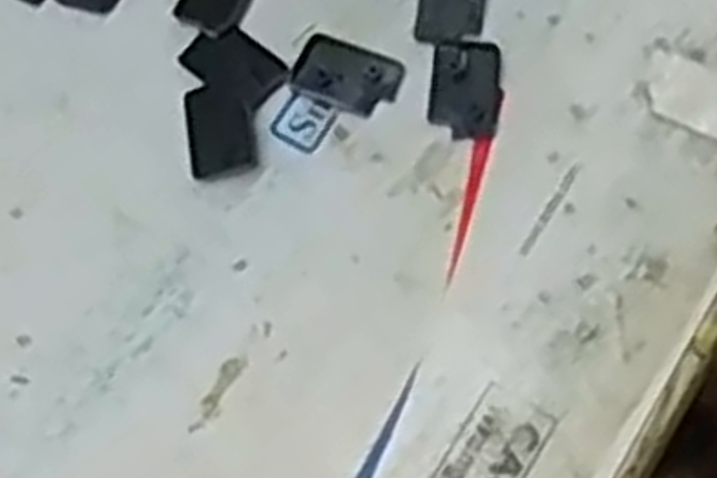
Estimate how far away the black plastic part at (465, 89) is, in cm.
36.9
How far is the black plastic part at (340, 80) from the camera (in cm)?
37.2
